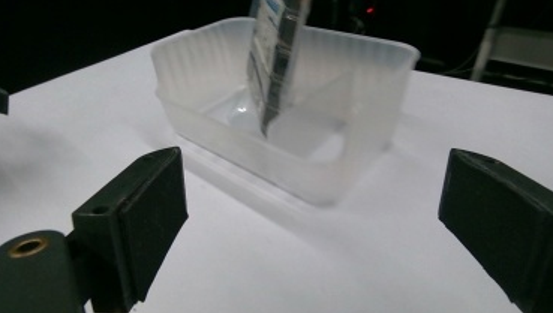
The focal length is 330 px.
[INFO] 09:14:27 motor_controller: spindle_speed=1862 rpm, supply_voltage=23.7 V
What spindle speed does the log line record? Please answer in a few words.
1862 rpm
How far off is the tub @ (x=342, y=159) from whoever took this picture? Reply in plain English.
In this image, the depth of the tub @ (x=342, y=159) is roughly 0.222 meters.
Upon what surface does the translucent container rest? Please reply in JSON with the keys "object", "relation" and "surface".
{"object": "translucent container", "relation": "on", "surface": "white table"}
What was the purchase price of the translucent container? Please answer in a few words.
The photo cannot show that.
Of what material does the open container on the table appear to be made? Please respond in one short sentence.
It appears to be made of translucent plastic.
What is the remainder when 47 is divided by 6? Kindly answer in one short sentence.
The remainder is 5.
